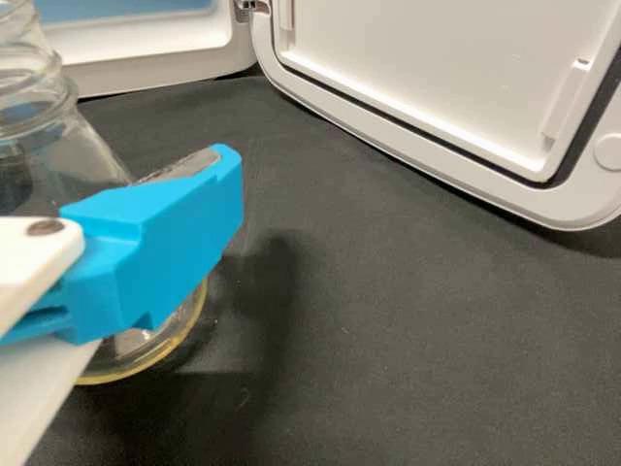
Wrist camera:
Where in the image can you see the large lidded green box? can't see any large lidded green box
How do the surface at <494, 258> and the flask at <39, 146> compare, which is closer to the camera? the flask at <39, 146>
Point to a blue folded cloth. blue folded cloth not found
